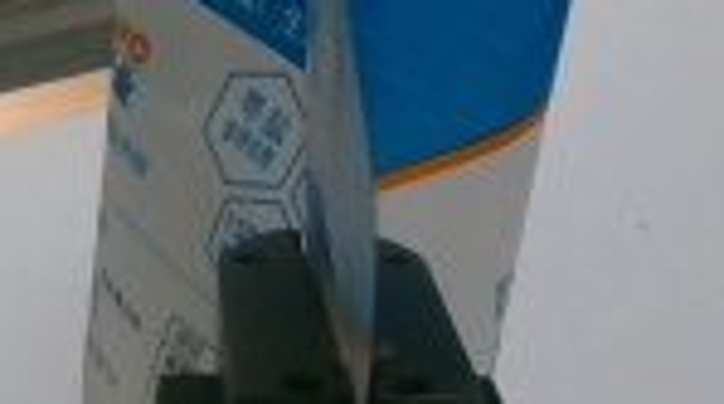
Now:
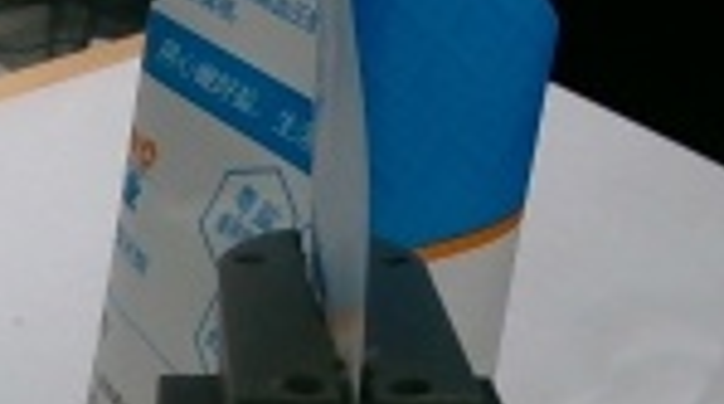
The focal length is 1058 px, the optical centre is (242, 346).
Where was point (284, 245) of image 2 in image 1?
moved
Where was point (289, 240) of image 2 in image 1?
moved
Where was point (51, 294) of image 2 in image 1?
[667, 202]
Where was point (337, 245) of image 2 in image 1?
moved
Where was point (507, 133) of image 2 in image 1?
moved
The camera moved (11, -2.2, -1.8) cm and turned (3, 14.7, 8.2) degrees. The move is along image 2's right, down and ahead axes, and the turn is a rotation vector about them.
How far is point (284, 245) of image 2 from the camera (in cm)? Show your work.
Match in image 1: it moved, so can't triangulate
Depth by eye ≈ 12.4 cm
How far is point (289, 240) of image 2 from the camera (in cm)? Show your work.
Match in image 1: it moved, so can't triangulate
Depth by eye ≈ 12.6 cm
